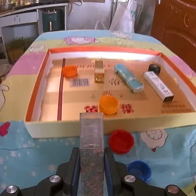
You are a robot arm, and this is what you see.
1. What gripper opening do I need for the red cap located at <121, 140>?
3.1 cm
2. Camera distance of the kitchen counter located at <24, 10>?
113.2 cm
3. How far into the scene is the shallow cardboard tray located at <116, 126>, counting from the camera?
17.3 cm
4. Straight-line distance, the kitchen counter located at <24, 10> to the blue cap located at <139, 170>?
177.6 cm
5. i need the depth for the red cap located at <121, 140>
17.3 cm
